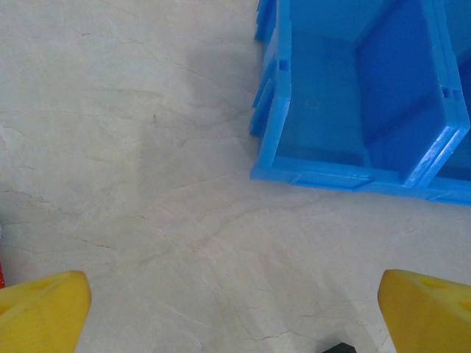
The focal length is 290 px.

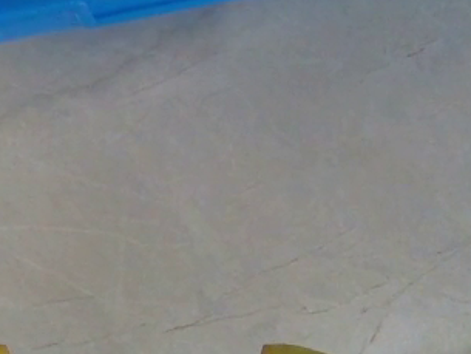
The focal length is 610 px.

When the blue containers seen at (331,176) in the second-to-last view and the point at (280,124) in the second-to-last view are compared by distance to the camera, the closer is the point at (280,124) in the second-to-last view.
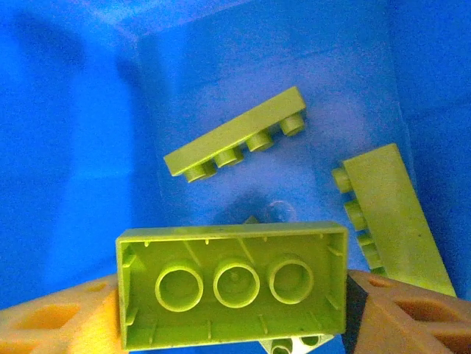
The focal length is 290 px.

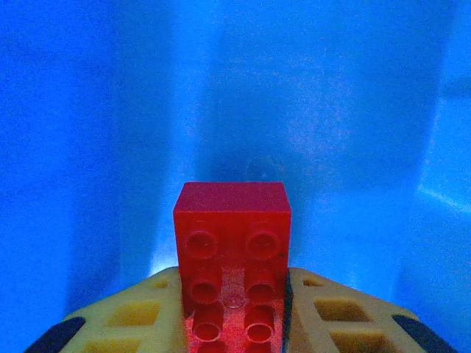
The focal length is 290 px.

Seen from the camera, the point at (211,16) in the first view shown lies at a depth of 370 millimeters.
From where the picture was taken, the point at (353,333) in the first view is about 275 millimeters away.
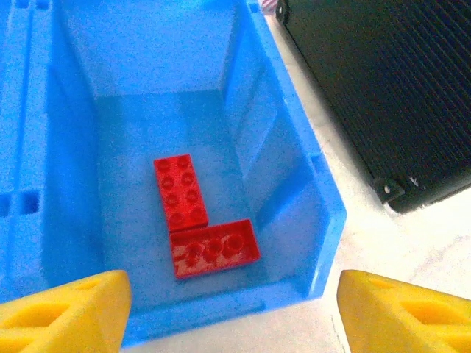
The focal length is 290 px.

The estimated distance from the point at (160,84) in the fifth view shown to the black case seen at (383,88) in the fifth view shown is 207 millimeters.
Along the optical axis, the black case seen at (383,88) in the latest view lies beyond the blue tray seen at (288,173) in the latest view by 66 millimeters.
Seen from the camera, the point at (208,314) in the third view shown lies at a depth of 84 millimeters.
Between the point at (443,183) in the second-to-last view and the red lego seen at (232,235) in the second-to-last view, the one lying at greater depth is the point at (443,183) in the second-to-last view.
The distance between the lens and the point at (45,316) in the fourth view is 86 millimeters.
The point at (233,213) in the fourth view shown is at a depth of 75 millimeters.
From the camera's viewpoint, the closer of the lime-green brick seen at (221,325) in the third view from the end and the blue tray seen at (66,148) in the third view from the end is the lime-green brick.
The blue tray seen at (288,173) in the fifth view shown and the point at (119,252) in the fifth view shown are 143 millimeters apart.
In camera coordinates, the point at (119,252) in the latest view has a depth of 224 millimeters.
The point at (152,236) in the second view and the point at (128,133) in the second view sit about 43 millimeters from each other.
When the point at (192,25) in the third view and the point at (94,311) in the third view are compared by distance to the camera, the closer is the point at (94,311) in the third view.
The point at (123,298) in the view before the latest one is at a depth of 71 millimeters.
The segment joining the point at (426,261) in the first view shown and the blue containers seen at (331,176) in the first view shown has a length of 155 millimeters.
